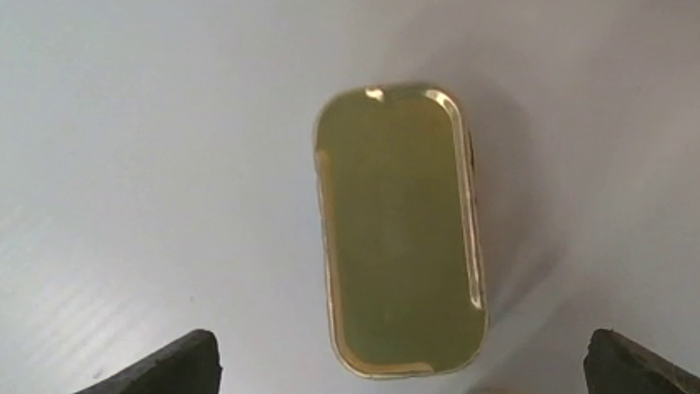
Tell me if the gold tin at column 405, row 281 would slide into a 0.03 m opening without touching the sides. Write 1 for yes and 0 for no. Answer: 0
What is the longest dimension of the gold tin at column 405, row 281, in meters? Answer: 0.094
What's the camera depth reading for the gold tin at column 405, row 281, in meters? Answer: 0.209
